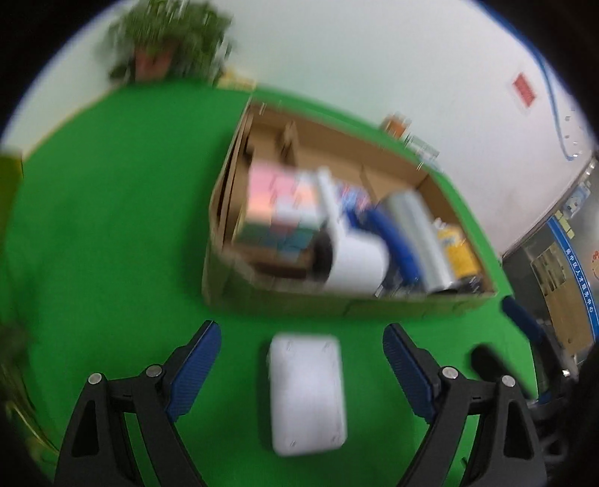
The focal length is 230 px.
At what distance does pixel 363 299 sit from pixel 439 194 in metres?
0.406

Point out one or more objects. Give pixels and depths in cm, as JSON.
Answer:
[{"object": "white case", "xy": [307, 393], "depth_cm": 17.3}, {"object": "cube", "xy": [277, 214], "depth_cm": 17.0}]

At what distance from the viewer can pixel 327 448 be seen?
0.151 meters

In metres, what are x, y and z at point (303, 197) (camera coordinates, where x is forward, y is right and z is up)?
(0.190, 0.003, 0.052)

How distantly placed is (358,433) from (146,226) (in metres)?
0.323

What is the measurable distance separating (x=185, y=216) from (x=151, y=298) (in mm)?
110

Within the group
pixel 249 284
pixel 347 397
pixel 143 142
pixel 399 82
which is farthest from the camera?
pixel 399 82

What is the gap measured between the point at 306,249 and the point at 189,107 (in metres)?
0.496

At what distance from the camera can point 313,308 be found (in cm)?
21.3

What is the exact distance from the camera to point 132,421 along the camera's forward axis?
11.7 cm

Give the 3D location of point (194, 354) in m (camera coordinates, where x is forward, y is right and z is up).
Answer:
(0.083, -0.044, -0.039)

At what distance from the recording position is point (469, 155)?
91.8cm

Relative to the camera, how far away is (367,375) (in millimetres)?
223

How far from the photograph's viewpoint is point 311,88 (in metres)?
0.715

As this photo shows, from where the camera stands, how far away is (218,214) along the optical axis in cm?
18.4

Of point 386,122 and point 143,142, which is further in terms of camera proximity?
point 386,122

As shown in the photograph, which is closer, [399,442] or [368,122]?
[399,442]

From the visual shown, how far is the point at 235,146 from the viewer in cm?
24.0
